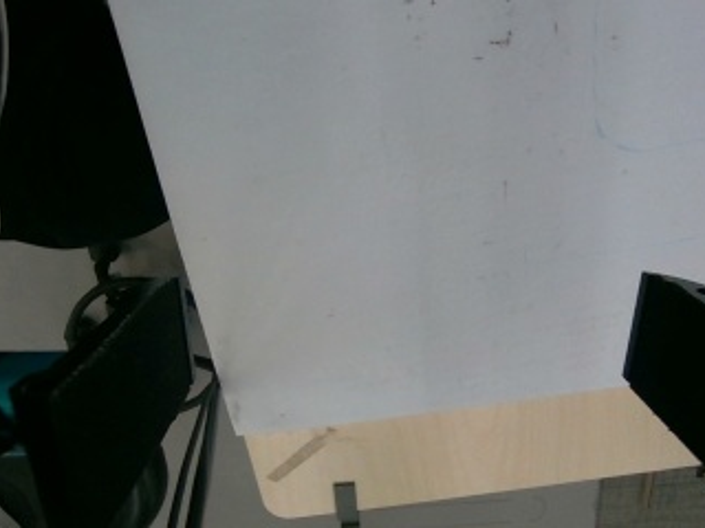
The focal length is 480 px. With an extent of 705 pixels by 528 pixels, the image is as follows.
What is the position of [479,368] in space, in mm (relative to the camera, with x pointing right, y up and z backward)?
(106, -87, -399)

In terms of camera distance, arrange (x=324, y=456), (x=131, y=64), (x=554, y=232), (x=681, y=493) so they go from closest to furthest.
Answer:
(x=131, y=64)
(x=554, y=232)
(x=324, y=456)
(x=681, y=493)

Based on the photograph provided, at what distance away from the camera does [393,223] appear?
0.354m

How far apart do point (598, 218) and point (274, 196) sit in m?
0.241

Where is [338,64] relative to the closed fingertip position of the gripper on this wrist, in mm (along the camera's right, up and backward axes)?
(-19, 138, -203)

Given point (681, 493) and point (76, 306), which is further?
point (681, 493)

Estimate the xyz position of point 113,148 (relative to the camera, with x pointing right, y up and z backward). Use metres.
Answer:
(-0.228, 0.110, -0.457)

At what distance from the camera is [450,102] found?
324 millimetres

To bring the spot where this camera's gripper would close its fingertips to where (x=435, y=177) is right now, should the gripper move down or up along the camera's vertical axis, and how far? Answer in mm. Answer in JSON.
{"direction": "up", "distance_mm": 69}

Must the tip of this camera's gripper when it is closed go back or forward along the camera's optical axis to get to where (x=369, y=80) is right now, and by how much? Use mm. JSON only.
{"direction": "forward", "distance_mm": 206}

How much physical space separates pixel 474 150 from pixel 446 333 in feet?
0.478

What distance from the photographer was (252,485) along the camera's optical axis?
129.1 centimetres

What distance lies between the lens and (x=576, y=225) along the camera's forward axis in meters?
0.357

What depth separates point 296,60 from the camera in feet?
1.029

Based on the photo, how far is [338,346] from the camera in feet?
1.279

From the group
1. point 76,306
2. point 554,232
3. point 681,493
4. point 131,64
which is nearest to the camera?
point 131,64

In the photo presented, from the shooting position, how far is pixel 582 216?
0.355 meters

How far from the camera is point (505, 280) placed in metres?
0.372

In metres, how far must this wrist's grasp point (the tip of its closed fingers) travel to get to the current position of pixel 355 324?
0.274

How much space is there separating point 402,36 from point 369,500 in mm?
416

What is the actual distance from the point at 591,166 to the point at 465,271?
0.117 meters

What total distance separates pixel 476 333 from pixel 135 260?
0.896 metres

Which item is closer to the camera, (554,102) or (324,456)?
(554,102)

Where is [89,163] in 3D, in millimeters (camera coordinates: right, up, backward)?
(-249, 95, -452)

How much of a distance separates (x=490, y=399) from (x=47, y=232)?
1.503 ft

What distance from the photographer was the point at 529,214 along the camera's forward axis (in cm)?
35.3

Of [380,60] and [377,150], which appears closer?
[380,60]
